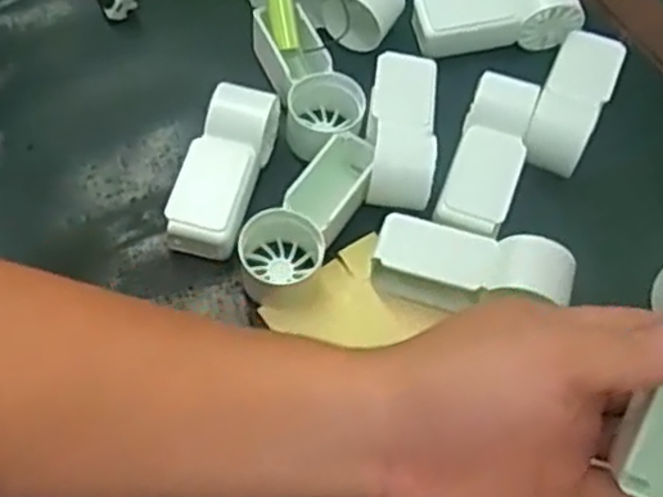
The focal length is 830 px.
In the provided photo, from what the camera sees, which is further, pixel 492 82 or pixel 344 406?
pixel 492 82

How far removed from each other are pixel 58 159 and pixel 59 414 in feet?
0.62

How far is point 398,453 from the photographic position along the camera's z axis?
0.904 ft

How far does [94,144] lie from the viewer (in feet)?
1.47

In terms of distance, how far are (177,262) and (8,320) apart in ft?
0.38

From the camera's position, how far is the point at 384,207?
0.42 metres

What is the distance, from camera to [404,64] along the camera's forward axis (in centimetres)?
45.5

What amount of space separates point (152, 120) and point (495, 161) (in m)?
0.19

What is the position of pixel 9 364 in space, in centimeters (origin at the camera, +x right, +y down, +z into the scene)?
(-11.5, 4.1, 29.8)

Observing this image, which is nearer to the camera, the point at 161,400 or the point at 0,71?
the point at 161,400

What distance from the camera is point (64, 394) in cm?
29.4

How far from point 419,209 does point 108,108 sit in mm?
180

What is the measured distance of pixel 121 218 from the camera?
41.9 cm

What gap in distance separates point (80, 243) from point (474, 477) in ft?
0.78

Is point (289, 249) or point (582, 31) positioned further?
point (582, 31)

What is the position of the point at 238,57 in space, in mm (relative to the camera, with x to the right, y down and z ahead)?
(-53, -109, 469)

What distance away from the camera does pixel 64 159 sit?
44.3cm

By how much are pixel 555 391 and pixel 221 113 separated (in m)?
0.23

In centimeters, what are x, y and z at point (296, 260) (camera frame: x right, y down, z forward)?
(-1.8, 0.6, 42.1)

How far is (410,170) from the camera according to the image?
41.4 centimetres

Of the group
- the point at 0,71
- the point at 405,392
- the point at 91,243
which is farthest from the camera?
the point at 0,71

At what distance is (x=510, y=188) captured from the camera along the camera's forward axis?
41.8 cm

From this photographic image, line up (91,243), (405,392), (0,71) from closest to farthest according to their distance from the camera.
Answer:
(405,392) → (91,243) → (0,71)
